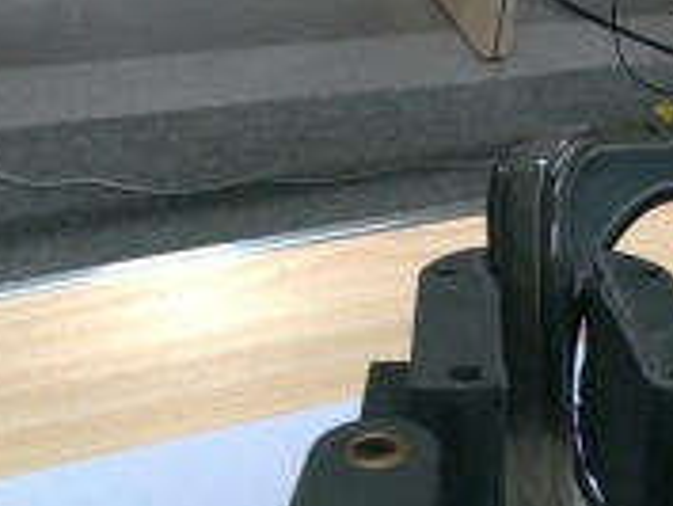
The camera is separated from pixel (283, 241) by 4 feet.
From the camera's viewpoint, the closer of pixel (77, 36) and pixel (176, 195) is pixel (176, 195).
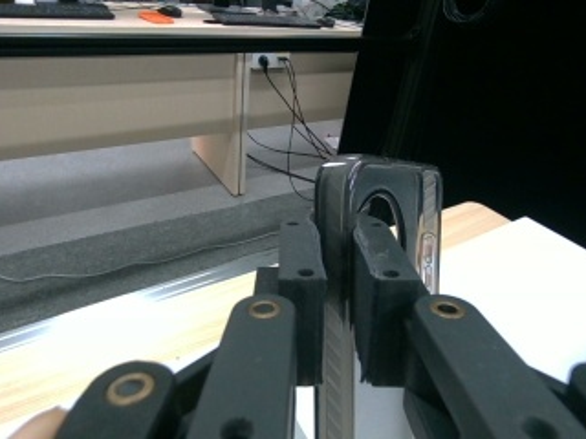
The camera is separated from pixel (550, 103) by 4 feet.
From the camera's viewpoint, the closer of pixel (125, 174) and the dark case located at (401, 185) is the dark case located at (401, 185).
